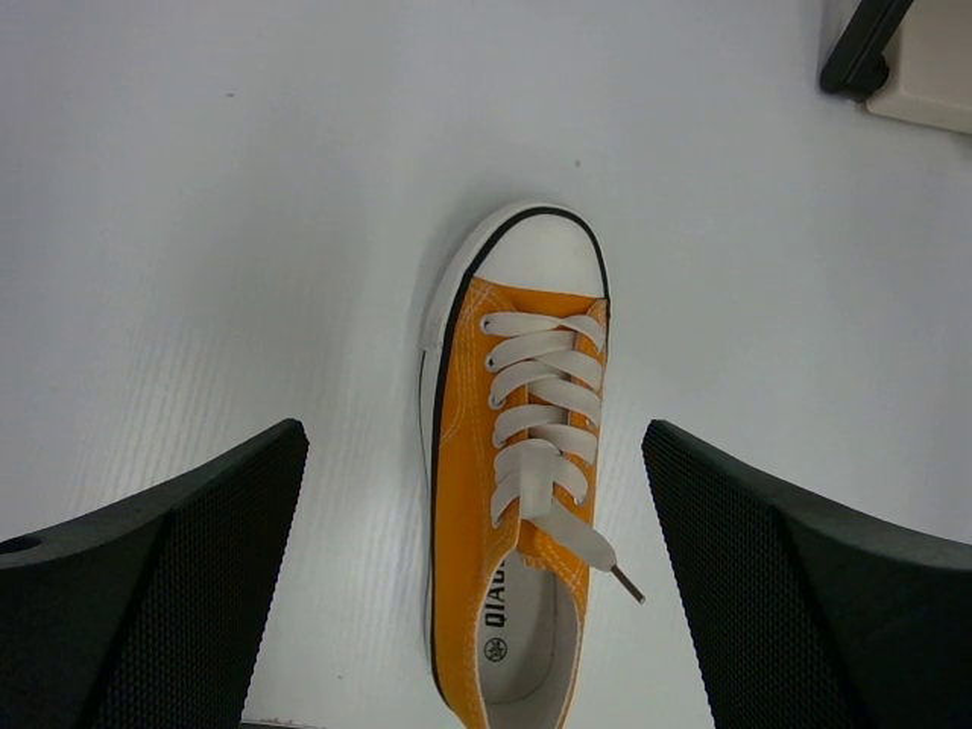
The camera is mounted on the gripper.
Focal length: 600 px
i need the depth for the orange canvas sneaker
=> It's roughly 0.260 m from the lens.
